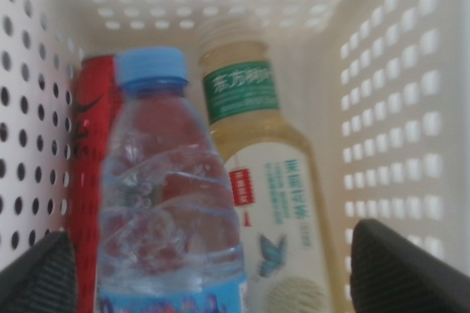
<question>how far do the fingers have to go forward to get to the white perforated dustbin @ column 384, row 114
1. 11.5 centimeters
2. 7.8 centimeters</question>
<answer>1. 11.5 centimeters</answer>
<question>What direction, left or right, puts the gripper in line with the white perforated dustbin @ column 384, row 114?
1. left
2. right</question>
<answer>2. right</answer>
